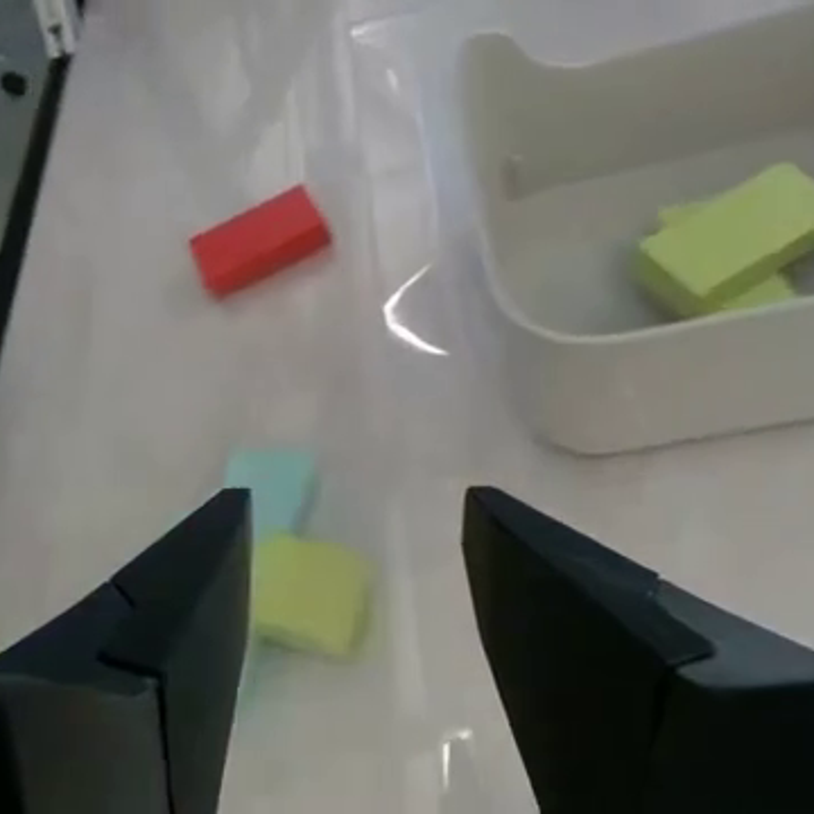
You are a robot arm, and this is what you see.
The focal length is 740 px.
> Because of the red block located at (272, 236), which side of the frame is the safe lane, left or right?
right
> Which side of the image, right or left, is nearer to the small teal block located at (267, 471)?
left
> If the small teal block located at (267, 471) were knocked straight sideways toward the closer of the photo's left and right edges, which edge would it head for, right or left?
left
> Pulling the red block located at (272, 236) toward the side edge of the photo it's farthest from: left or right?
right
